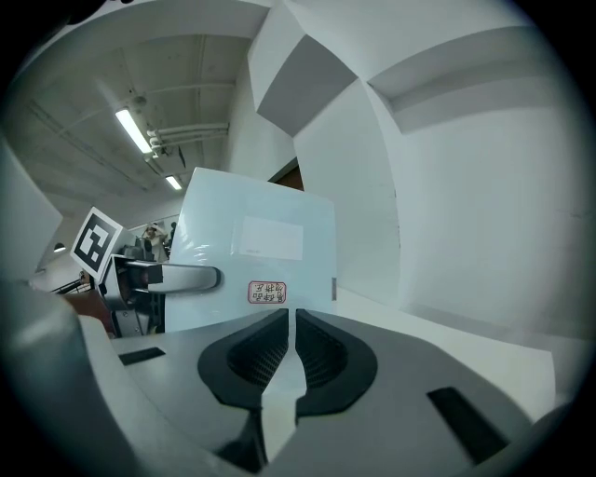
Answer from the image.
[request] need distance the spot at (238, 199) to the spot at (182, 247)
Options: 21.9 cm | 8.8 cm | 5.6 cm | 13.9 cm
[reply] 8.8 cm
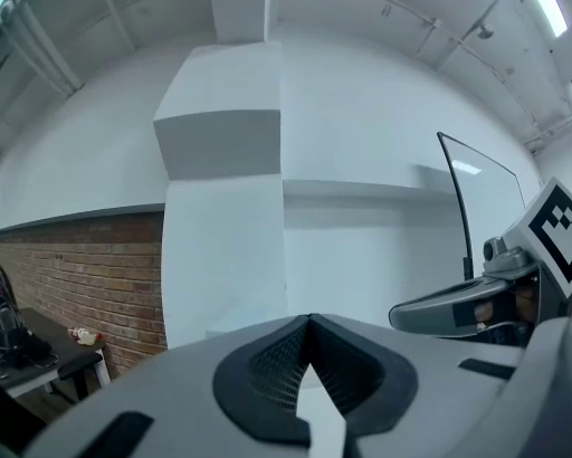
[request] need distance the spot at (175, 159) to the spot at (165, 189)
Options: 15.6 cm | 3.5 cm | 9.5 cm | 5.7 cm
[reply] 15.6 cm
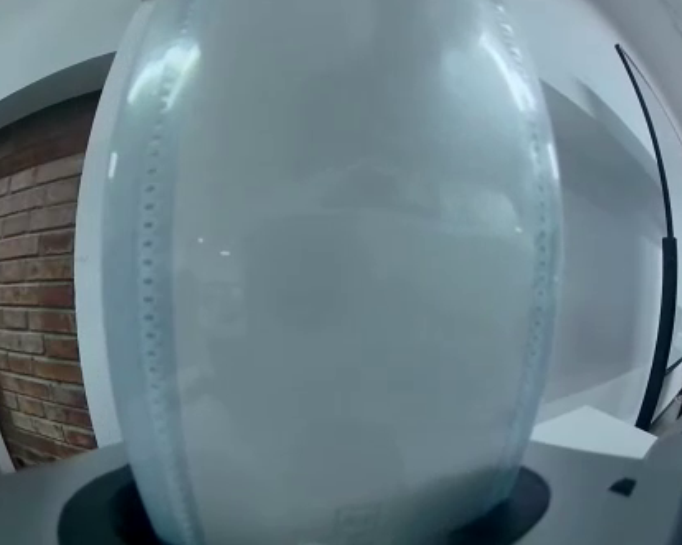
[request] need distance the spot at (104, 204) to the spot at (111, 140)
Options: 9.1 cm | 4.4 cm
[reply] 9.1 cm
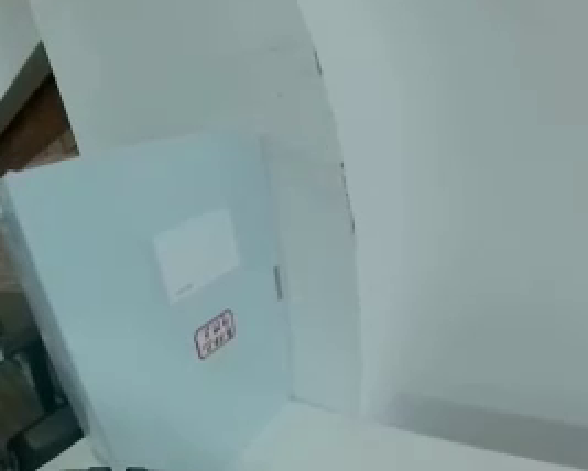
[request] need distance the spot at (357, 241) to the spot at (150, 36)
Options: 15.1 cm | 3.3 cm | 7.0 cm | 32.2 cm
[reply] 32.2 cm
